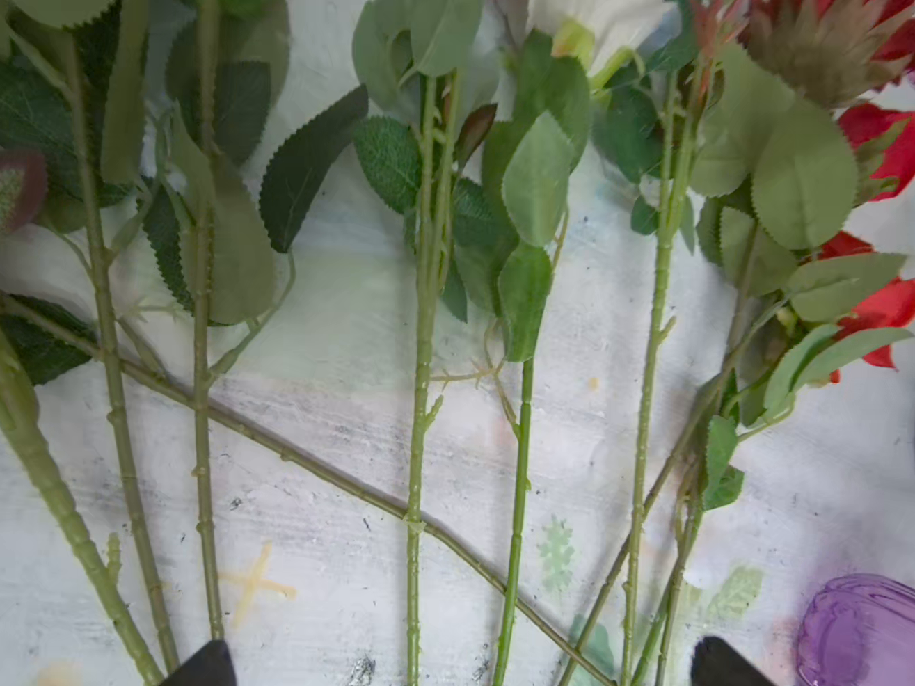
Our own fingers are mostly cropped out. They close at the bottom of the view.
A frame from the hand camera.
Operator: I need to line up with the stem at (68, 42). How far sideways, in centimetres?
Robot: left by 12.2 cm
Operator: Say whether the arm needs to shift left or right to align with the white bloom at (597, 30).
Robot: right
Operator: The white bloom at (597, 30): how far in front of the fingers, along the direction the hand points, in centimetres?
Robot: roughly 16.9 cm
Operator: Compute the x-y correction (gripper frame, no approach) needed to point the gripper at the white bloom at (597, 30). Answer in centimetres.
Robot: right by 5.2 cm, up by 12.9 cm
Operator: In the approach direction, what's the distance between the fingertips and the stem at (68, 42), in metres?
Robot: roughly 0.112 m
